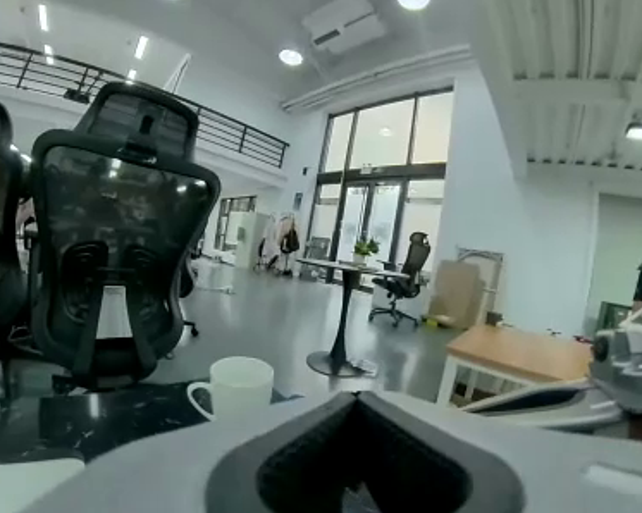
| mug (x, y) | (236, 384) |
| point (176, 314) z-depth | 0.84m. |
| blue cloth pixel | Not visible. |
